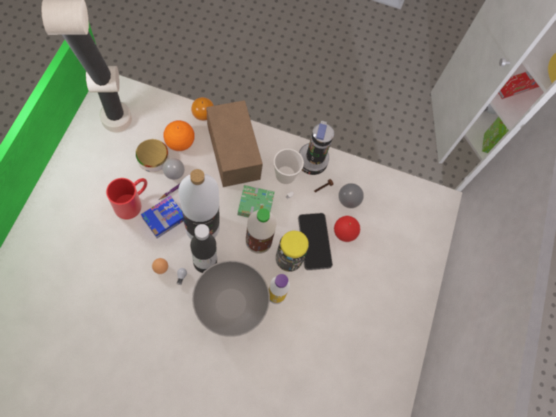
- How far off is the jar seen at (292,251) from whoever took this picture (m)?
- Estimated at 1.34 m.
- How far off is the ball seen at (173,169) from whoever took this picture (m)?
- Estimated at 1.47 m.
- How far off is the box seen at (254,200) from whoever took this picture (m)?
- Estimated at 1.48 m.
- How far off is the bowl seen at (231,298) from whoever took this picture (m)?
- Estimated at 1.41 m.
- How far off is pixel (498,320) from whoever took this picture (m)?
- Estimated at 1.03 m.
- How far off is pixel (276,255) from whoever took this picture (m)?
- Estimated at 1.43 m.
